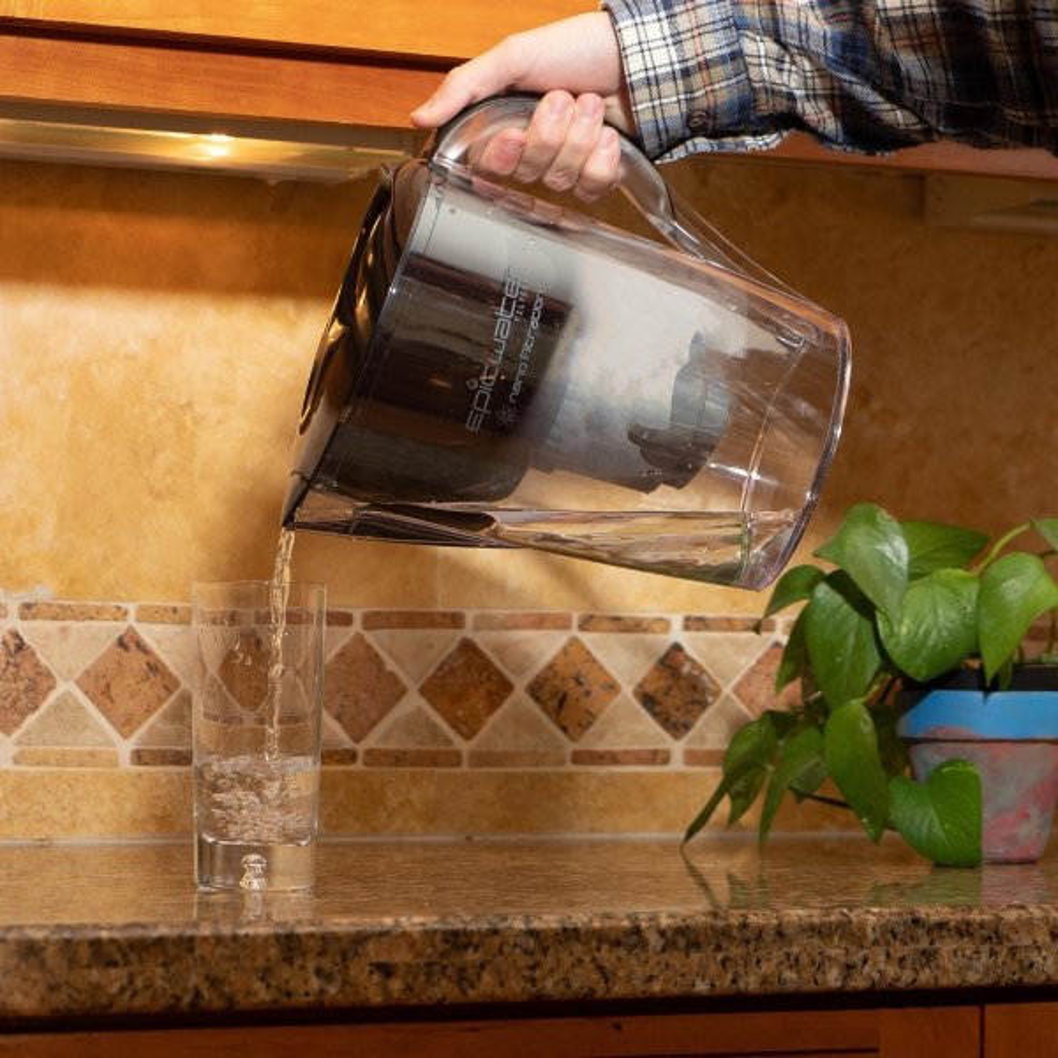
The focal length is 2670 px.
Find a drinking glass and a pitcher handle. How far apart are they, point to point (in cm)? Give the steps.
Drinking glass: pixel (256, 732), depth ≈ 134.3 cm
Pitcher handle: pixel (628, 182), depth ≈ 128.8 cm
Difference across the image ≈ 32.7 cm
Depth difference = 134.3 - 128.8 = 5.5 cm
Total distance = √(difference across the image² + depth difference²) = √(32.7² + 5.5²) = 33.2 cm
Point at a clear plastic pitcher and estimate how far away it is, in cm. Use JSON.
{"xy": [565, 378], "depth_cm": 120.2}
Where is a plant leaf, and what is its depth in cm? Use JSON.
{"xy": [857, 766], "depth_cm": 149.5}
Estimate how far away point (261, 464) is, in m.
1.670
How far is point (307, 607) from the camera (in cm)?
136.7
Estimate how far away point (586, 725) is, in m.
1.717
